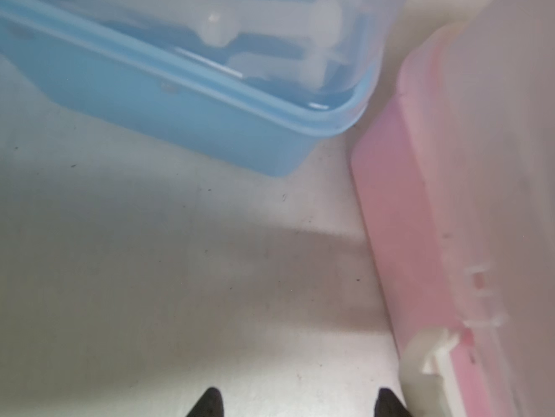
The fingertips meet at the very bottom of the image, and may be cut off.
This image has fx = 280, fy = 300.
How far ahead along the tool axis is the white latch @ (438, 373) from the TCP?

13 mm.

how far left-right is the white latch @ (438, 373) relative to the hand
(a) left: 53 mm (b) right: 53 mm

b

